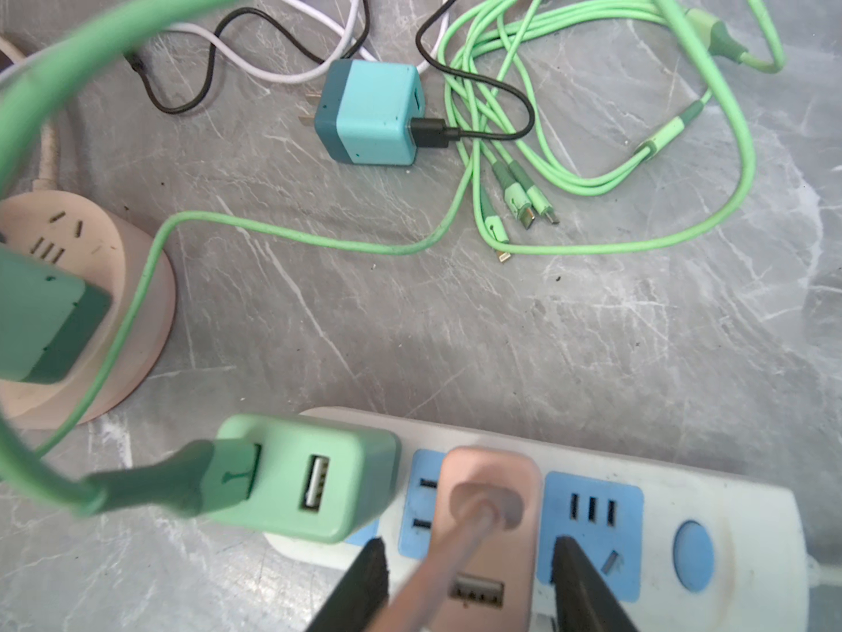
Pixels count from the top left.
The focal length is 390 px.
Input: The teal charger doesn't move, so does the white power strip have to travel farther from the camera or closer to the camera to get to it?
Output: farther
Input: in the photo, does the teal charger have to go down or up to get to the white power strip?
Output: down
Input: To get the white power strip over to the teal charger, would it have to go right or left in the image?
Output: left
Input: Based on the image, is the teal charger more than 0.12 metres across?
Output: nope
